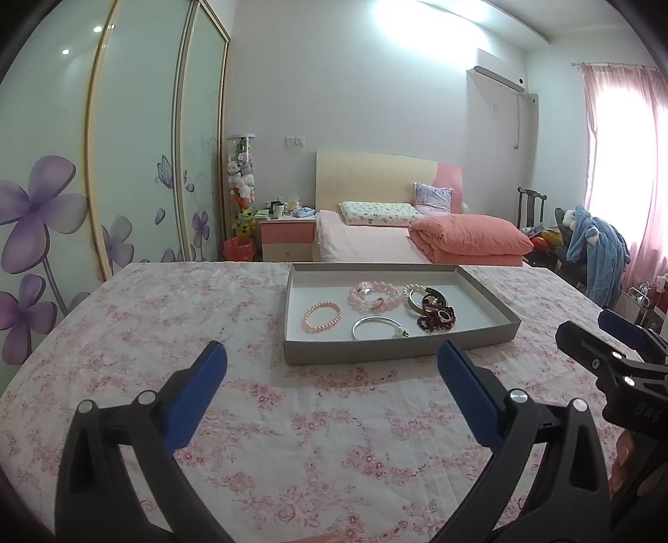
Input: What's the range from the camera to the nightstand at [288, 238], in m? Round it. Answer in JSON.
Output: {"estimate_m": 2.06}
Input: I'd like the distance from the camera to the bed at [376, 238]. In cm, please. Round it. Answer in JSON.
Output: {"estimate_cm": 167}
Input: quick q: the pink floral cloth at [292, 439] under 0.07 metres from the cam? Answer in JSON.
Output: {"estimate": false}
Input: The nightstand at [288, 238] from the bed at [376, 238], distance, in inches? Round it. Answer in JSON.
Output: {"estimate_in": 30}
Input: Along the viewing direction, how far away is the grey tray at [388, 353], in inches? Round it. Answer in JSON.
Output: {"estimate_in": 11}
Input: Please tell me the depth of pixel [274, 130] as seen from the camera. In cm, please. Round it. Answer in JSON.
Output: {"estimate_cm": 200}
